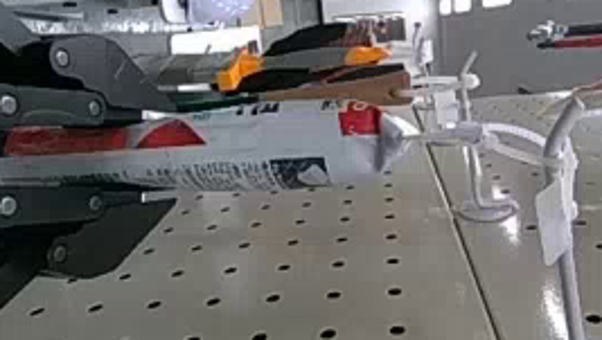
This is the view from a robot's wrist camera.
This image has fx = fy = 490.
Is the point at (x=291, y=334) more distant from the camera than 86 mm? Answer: Yes
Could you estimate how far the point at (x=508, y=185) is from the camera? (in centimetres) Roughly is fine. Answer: 33 cm
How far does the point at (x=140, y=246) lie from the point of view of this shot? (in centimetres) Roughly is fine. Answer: 32 cm
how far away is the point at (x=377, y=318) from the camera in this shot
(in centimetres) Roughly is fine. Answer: 21 cm
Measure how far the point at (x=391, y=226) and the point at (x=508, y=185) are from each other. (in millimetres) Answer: 101 mm
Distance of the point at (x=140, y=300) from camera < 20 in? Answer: Yes
